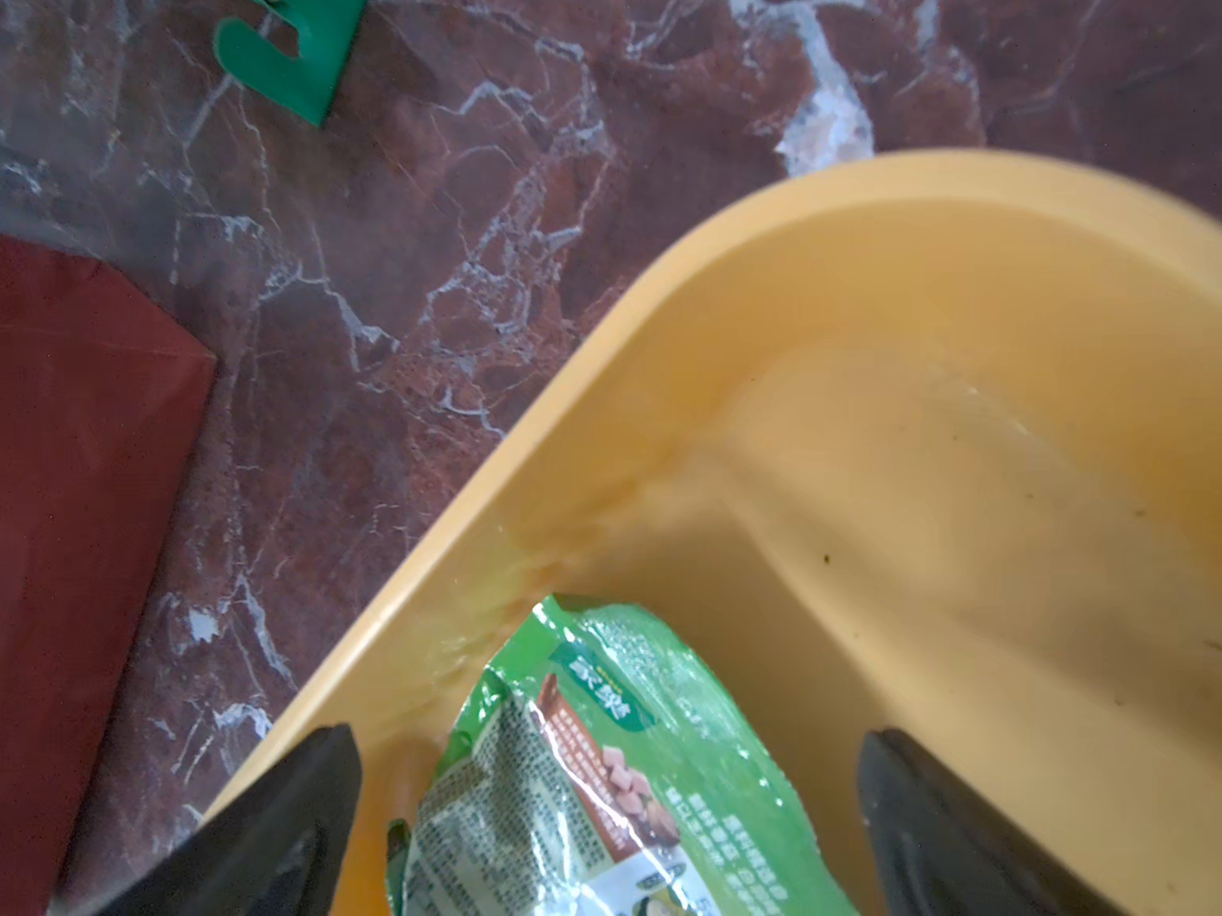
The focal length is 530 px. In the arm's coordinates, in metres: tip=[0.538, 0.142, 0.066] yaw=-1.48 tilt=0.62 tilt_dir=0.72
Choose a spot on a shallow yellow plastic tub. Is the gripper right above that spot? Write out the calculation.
Shallow yellow plastic tub: at (961, 436)
Going straight down, the gripper lands at: (650, 694)
Gap right in the picture ≈ 0.063 m
Gap up in the picture ≈ 0.053 m
Picture right, in the arm's axes = (cos(yaw), sin(yaw)) = (cos(-1.48), sin(-1.48)) = (0.091, -0.996)
Picture up, in the arm's axes = (-sin(yaw), cos(yaw)) = (0.996, 0.091)
Move = gap right · picture right + gap up · picture up = 0.063 · (0.091, -0.996) + 0.053 · (0.996, 0.091) = (0.059, -0.058) m
Target = tip + move = (0.538, 0.142) + (0.059, -0.058) = (0.597, 0.084) m
Distance to move = √(0.059² + (-0.058)²) = 0.083 m
Lined up (within 0.02 m)? 0.083 ≥ 0.02, so no
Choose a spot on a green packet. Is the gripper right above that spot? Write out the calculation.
Green packet: at (613, 799)
Going straight down, the gripper lands at: (650, 694)
Gap right in the picture ≈ -0.006 m
Gap up in the picture ≈ -0.020 m
Picture right, in the arm's axes = (cos(yaw), sin(yaw)) = (cos(-1.48), sin(-1.48)) = (0.091, -0.996)
Picture up, in the arm's axes = (-sin(yaw), cos(yaw)) = (0.996, 0.091)
Move = gap right · picture right + gap up · picture up = -0.006 · (0.091, -0.996) + (-0.020) · (0.996, 0.091) = (-0.020, 0.004) m
Target = tip + move = (0.538, 0.142) + (-0.020, 0.004) = (0.518, 0.146) m
Distance to move = √((-0.020)² + 0.004²) = 0.02040 m
Lined up (within 0.02 m)? 0.02040 ≥ 0.02, so no
